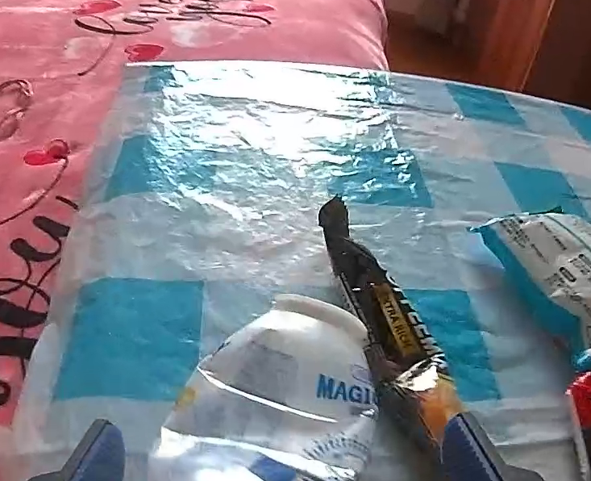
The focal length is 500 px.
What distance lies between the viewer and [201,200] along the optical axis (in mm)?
235

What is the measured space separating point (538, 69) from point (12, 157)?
4.773ft

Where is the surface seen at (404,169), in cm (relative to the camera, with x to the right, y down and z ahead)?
(6.2, -4.1, 27.7)

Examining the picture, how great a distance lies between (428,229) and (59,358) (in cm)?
17.8

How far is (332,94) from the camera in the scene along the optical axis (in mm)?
336

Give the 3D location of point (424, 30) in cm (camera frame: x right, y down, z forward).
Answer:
(65.3, -108.0, 230.7)

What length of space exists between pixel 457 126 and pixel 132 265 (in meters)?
0.239

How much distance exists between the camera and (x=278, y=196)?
0.244 metres

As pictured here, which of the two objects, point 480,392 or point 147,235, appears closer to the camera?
point 480,392

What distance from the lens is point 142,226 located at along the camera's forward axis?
217 mm

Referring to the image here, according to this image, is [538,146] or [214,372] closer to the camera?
[214,372]

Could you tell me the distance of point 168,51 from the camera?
577 millimetres

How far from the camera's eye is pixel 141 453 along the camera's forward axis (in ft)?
0.463

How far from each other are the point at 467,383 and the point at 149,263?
137 millimetres

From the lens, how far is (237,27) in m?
0.655

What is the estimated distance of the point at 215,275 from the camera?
20.1cm

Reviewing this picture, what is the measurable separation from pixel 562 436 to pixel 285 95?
26.1 cm

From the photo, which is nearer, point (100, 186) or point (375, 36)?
point (100, 186)

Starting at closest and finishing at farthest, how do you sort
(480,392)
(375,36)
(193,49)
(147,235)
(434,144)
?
(480,392), (147,235), (434,144), (193,49), (375,36)

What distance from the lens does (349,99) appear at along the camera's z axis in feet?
1.090

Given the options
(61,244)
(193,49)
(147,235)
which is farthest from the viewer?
(193,49)

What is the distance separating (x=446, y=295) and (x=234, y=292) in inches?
3.58

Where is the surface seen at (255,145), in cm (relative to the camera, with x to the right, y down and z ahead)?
(-2.2, -5.4, 27.5)
